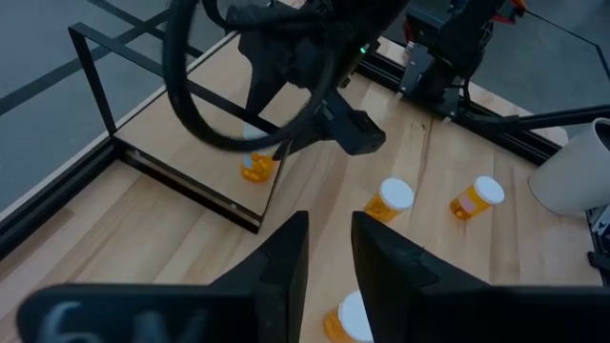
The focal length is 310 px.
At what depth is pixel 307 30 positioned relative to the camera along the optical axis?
0.23 m

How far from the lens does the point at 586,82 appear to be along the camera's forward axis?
3073 mm

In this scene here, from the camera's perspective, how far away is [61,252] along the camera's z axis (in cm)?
31.1

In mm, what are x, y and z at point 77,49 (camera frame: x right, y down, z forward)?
(-197, -108, 262)

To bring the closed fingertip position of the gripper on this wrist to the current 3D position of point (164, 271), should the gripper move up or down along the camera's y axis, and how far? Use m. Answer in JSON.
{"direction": "down", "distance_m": 0.084}

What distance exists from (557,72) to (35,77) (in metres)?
4.11

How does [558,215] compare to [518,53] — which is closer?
[558,215]

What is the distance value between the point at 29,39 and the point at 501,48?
367.2 cm

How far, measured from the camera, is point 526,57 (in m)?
3.04

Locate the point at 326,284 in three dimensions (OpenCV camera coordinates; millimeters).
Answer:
(23, 131, 369)

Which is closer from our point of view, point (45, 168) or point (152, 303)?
point (152, 303)

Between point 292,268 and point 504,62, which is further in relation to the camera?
point 504,62

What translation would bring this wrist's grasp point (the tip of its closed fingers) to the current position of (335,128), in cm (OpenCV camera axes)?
(1.3, -5.6, 13.6)

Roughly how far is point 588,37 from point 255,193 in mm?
5227

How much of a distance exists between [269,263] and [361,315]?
26.0 cm

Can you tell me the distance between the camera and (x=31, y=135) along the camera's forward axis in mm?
1252

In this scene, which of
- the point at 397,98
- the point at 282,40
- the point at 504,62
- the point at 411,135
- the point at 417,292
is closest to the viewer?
the point at 417,292

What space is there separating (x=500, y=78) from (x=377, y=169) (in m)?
2.80

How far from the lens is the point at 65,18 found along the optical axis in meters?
1.66

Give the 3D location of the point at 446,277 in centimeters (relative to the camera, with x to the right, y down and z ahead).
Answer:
(2.8, 2.1, 6.3)

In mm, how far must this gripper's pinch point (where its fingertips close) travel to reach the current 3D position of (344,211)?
330

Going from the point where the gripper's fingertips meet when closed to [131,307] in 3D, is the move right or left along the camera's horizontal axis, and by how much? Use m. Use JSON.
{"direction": "left", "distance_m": 0.029}

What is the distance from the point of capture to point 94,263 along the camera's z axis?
314 millimetres

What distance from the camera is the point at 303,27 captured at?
0.742ft

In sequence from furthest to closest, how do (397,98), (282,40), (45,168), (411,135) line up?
(45,168), (397,98), (411,135), (282,40)

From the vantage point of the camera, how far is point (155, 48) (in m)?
1.76

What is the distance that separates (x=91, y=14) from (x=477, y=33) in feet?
6.80
